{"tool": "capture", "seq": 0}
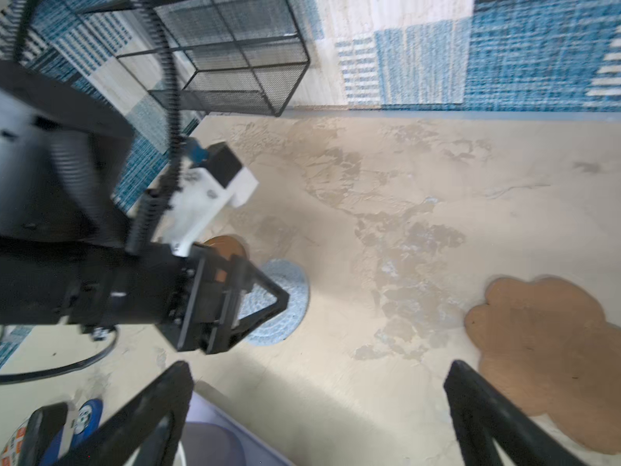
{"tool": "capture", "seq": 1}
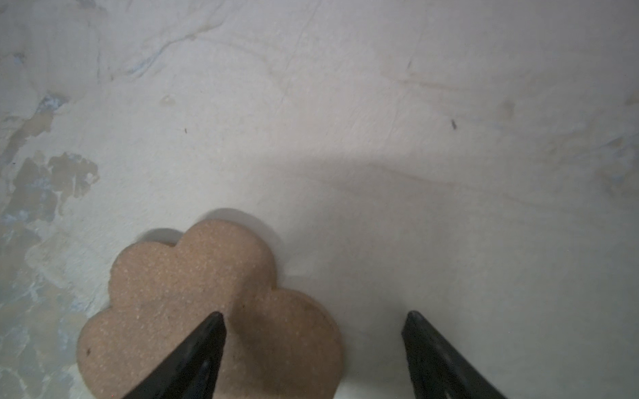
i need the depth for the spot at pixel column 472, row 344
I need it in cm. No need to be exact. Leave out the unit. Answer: 10
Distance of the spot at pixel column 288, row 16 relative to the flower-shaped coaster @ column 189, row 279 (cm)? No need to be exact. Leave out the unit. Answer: 14
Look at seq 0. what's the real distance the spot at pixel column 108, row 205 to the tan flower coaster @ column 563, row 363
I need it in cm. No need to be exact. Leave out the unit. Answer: 34
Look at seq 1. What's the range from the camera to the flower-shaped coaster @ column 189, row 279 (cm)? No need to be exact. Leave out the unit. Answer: 11
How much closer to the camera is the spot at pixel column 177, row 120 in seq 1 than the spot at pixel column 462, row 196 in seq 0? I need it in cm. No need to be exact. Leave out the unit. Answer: 18
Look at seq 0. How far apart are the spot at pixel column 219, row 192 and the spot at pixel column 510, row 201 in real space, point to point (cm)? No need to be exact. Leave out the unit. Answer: 31
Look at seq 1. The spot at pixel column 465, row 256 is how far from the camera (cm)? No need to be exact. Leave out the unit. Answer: 10
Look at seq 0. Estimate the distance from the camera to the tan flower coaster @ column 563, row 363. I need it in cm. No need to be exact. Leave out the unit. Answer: 21
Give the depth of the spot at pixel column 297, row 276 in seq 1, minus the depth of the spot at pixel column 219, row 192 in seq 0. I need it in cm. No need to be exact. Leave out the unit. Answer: -10
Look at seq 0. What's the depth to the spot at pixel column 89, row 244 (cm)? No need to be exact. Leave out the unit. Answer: 15
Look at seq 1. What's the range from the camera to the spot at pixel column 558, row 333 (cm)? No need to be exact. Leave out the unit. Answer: 9
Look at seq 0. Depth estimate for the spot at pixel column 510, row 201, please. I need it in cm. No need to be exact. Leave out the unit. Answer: 29
